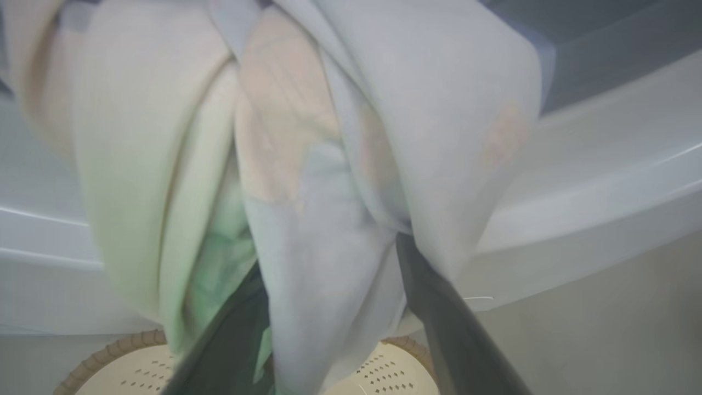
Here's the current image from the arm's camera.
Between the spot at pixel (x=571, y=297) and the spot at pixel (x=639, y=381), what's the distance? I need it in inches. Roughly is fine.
5 in
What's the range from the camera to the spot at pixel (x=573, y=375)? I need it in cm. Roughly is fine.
34 cm
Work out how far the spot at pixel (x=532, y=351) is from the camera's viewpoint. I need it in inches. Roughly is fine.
14 in
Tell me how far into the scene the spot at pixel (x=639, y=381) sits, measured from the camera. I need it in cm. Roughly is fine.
35 cm
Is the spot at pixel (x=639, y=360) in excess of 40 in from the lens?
no
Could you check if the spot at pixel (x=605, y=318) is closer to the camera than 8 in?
no
